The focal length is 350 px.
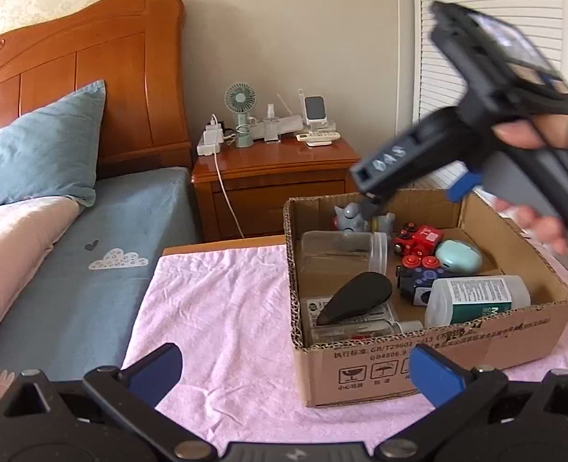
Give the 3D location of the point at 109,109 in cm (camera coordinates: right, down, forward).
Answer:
(-56.7, -40.8, 99.6)

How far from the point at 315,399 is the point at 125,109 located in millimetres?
1064

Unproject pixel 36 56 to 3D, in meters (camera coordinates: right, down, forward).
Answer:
(-0.897, -0.661, 0.917)

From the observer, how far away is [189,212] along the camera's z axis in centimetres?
95.4

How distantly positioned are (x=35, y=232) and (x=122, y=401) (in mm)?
758

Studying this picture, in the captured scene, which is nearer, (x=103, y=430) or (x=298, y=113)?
(x=103, y=430)

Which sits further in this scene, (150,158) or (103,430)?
(150,158)

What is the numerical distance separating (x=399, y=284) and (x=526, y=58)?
0.248m

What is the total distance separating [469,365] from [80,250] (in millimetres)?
748

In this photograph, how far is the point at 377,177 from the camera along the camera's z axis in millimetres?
209

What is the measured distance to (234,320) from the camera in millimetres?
356

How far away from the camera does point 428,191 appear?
1.437ft

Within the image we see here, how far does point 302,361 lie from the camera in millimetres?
225

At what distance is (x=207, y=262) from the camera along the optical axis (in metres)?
0.457

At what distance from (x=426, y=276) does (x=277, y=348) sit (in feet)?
0.529

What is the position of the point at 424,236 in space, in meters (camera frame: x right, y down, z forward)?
(0.167, 0.004, 0.394)

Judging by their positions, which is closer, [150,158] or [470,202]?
[470,202]

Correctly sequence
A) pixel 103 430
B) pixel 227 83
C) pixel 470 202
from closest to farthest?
pixel 103 430 → pixel 470 202 → pixel 227 83

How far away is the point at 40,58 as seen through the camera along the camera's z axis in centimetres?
92.1

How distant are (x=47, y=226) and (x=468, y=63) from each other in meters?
0.835

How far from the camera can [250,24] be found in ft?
3.584

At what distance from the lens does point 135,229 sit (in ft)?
2.426

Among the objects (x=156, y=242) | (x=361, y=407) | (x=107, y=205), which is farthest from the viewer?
(x=107, y=205)
